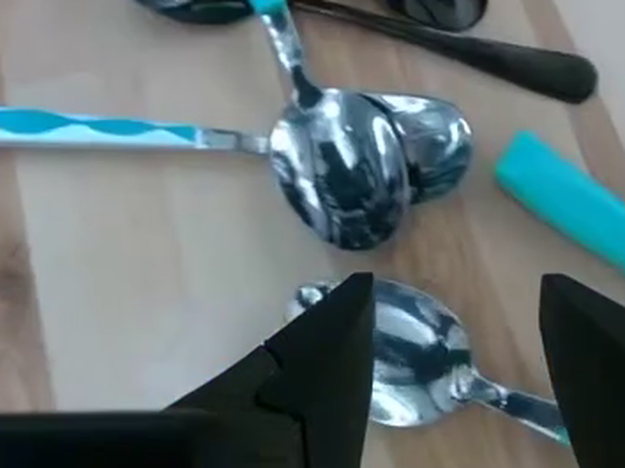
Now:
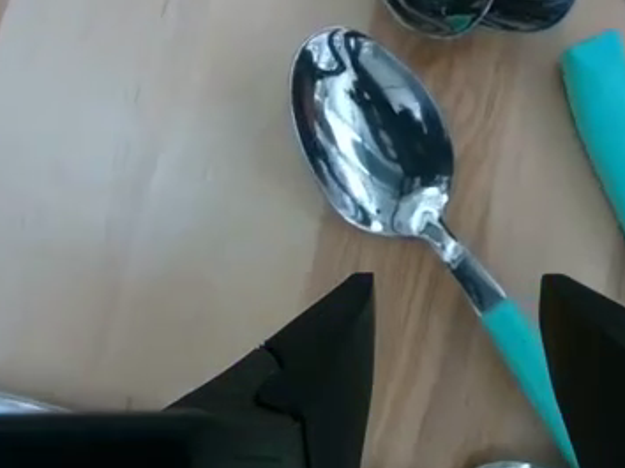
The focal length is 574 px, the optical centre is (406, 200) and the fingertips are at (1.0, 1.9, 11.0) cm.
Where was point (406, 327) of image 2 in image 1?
out of view
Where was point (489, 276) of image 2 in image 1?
[539, 397]
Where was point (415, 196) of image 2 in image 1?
[443, 379]
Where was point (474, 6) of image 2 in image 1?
[390, 220]
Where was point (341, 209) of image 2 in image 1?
[392, 421]
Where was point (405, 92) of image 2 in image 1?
[391, 309]
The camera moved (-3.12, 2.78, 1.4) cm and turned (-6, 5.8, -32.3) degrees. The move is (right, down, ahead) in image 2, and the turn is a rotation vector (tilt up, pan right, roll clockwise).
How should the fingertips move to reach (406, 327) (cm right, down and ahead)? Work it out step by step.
Match in image 1: out of view, so can't triangulate
Depth ≈ 15.8 cm
Right of the camera = (x − centre x) × depth ÷ focal length = (406 − 406) × 15.8 ÷ 574 = 0.0 cm
Down from the camera = (y − centre y) × depth ÷ focal length = (327 − 200) × 15.8 ÷ 574 = 3.5 cm
From the fingertips = (right, down, depth) − fingertips = (0.0, 3.5, 15.8) − (1.0, 1.9, 11.0) = (-1.0, 1.6, 4.8) cm
Would the fingertips close on that exact spot? no
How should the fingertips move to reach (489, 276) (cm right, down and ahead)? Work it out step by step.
Match in image 1: (539, 397)
Lens distortion: small
With the camera's turn undone = (539, 397) rotated by (6, -5.8, 32.3) degrees = (375, 356)
Parallax in x = 375 − 489 = -114 px
Pixels from centre = 375 − 406 = -31 px
Depth = (focal length × move right − pixels from centre × move ahead) ÷ parallax = (574 × (-3.12) − (-31) × 1.4) ÷ (-114) = (-1790.88 − (-43.4)) ÷ (-114) = -1747.48 ÷ (-114) = 15.3 cm
Right of the camera = (x − centre x) × depth ÷ focal length = (489 − 406) × 15.3 ÷ 574 = 2.2 cm
Down from the camera = (y − centre y) × depth ÷ focal length = (276 − 200) × 15.3 ÷ 574 = 2.0 cm
From the fingertips = (right, down, depth) − fingertips = (2.2, 2.0, 15.3) − (1.0, 1.9, 11.0) = (1.2, 0.1, 4.3) cm
Would the fingertips close on that exact spot? no
